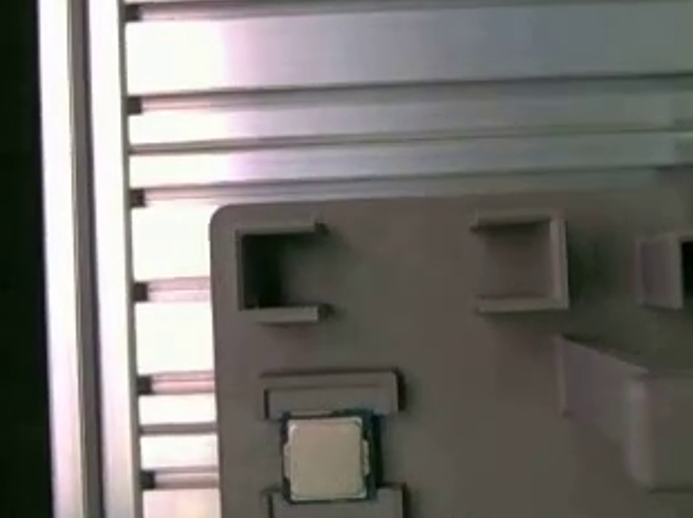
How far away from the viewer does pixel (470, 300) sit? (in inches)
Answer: 14.4 in
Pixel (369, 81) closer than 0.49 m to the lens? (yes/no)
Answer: yes
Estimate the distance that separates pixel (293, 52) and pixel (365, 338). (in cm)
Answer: 12.5 cm
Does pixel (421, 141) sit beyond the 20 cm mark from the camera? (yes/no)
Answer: yes
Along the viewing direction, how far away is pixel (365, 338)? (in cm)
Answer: 36.8 cm
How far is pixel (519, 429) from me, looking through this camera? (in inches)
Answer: 14.4 in
